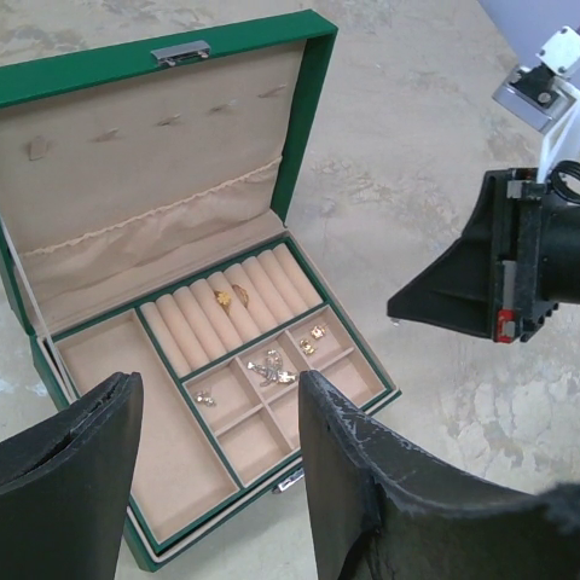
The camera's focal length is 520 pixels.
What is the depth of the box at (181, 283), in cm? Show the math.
Physical span ≈ 28.7 cm
Endpoints: (135, 42), (227, 519)
Span in the image = √((227 - 135)² + (519 - 42)²) = 486 px
Depth = focal length · physical span / span in the image = 520 · 28.7 / 486 = 30.7 cm
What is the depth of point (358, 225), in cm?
55.6
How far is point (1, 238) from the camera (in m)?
0.283
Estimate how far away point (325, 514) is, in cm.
10.0
